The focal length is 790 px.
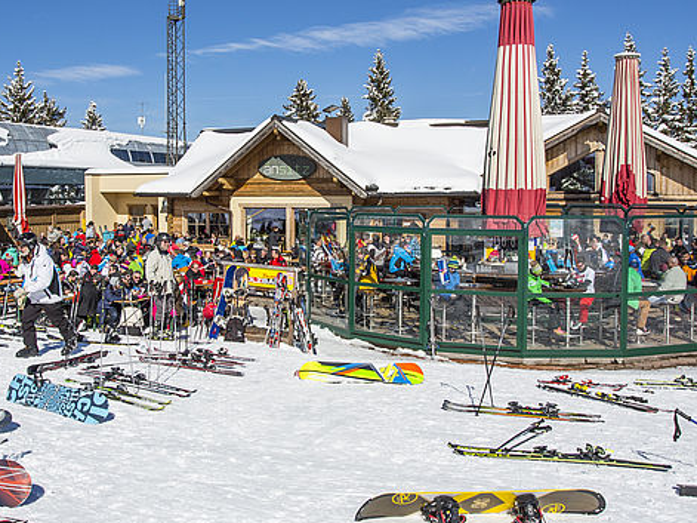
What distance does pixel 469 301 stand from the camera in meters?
12.6

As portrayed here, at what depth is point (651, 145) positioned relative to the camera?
23.5 metres

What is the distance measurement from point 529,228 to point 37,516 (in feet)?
27.4

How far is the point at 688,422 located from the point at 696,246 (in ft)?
14.3

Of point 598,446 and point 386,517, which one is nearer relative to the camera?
point 386,517

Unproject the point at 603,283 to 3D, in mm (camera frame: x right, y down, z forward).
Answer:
(3907, 339, 12486)

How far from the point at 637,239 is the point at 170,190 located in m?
13.9

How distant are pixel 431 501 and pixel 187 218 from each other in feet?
60.6

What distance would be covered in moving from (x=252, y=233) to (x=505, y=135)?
1056cm

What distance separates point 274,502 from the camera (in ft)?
21.9

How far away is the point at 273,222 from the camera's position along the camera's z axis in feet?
71.5

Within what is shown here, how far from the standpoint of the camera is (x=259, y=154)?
21.5 metres

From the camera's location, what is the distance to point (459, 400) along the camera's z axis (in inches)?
402

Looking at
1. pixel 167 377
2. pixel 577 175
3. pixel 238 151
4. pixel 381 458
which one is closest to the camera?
pixel 381 458

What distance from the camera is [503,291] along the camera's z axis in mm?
12369

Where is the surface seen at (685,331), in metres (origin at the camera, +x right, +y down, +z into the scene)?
(5.41, 1.12, 13.13)

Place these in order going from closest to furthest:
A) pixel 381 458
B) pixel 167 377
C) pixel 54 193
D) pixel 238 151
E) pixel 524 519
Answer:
pixel 524 519 < pixel 381 458 < pixel 167 377 < pixel 238 151 < pixel 54 193

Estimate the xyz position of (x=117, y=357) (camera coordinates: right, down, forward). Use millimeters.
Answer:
(-3611, 1501, 12189)

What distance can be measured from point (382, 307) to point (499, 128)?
3.54 m

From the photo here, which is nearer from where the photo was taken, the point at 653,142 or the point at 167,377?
the point at 167,377

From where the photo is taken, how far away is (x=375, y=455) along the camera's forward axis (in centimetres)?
802

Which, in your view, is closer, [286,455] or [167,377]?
[286,455]

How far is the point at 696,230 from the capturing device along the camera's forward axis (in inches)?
505
